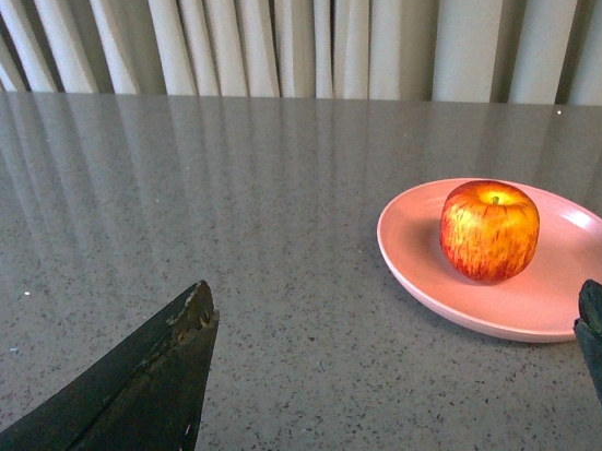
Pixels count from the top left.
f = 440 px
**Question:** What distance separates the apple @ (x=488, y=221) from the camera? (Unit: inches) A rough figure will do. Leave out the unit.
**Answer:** 11

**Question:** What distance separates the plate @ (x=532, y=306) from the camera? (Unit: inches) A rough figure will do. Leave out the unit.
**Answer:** 12

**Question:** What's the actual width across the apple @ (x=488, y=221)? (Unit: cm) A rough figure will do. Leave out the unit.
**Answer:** 7

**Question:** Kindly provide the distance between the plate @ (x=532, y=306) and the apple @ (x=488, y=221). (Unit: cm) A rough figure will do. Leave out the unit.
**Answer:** 7

